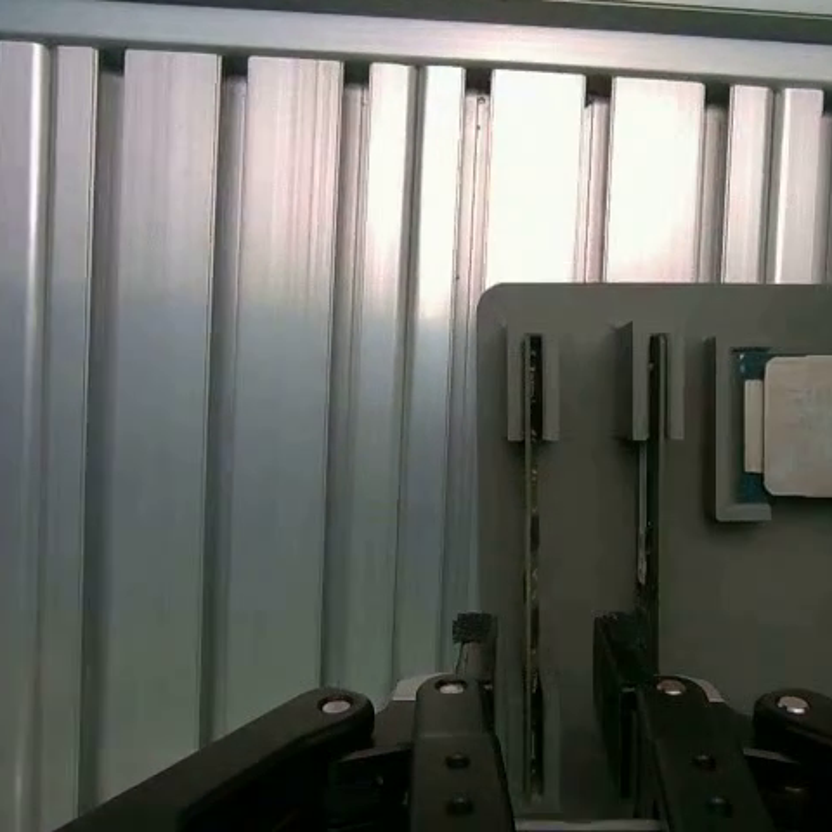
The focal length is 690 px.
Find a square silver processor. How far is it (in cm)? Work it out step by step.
Pixel: (829, 416)
Opposite edges: (821, 356), (821, 496)
Size in pixels = 496 - 356 = 140 px
Physical size ≈ 4.3 cm
Depth = focal length · physical size / size in pixels = 690 · 4.3 / 140 = 21.2 cm
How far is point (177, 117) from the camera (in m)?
0.22
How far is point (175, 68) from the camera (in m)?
0.22
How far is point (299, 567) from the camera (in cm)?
22.5
